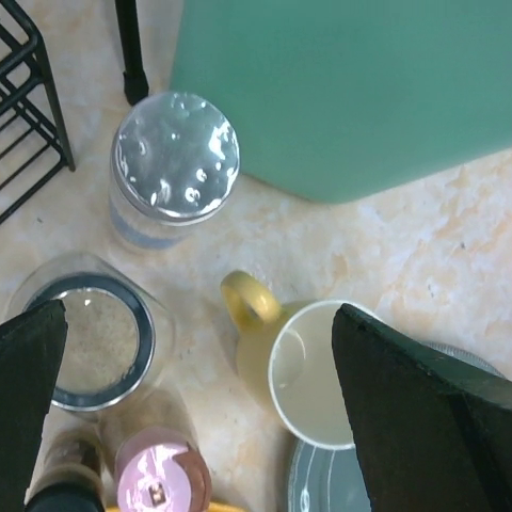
**left or right: which way must the grey-green plate @ (326, 488) be moved to line up with the gripper?**
left

**In the image, is the silver-lidded jar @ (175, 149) up or down from the grey-green plate @ (326, 488)?**
up

**The grey-green plate @ (326, 488) is the destination. Which way should the silver-lidded jar be pushed: left or right?**
right

